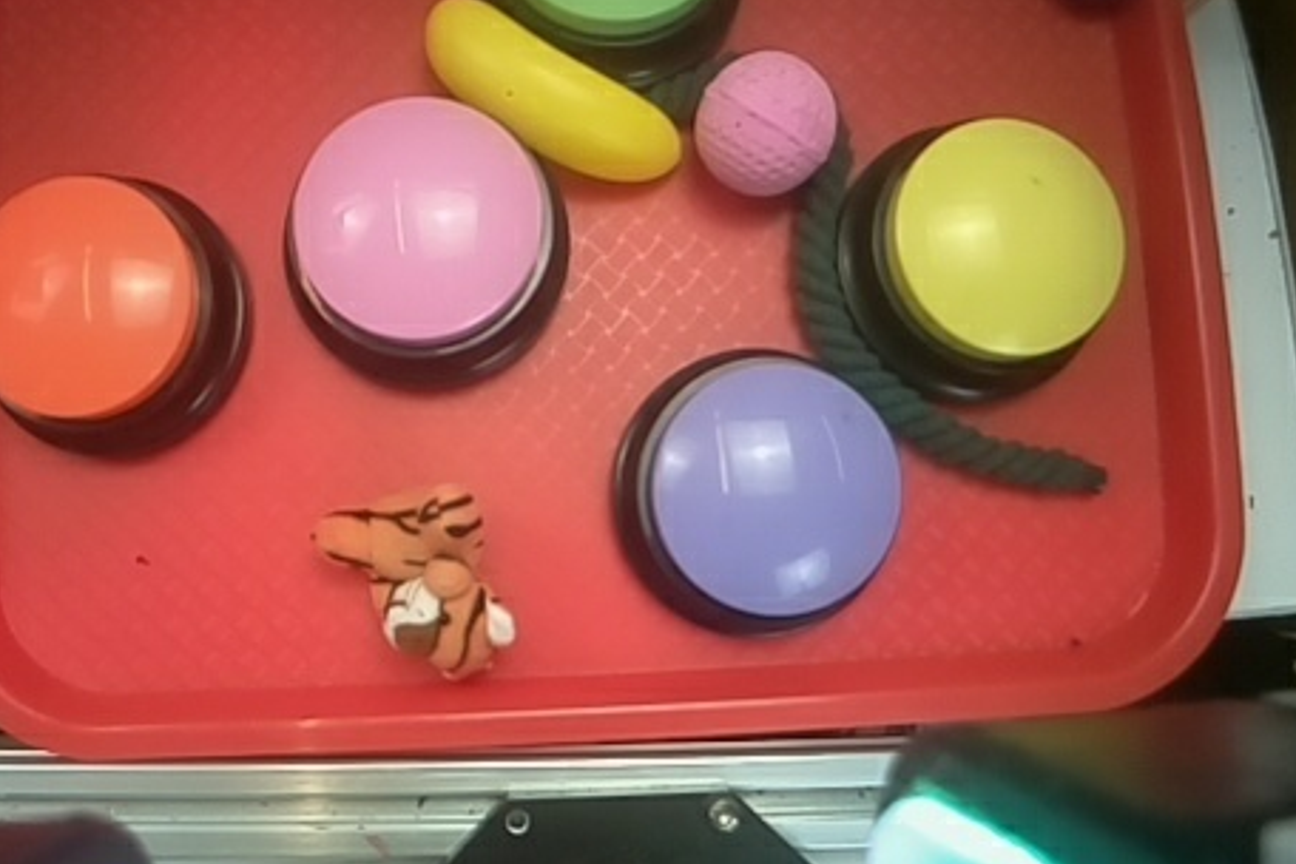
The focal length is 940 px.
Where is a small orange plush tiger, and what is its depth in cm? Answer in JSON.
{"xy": [422, 581], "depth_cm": 26.5}
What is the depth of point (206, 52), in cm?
30.0
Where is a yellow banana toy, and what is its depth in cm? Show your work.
Location: (549, 92)
Edge pixels: (427, 27), (668, 172)
Size in pixels = √((668 − 427)² + (172 − 27)²) = 281 px
Real size ≈ 8.5 cm
Depth = focal length × real size / size in pixels = 940 × 8.5 / 281 = 28.4 cm
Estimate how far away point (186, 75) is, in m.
0.300
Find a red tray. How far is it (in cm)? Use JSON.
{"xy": [100, 18], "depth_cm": 30.1}
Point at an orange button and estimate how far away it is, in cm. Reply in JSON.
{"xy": [92, 302], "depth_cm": 26.0}
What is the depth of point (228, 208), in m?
0.297
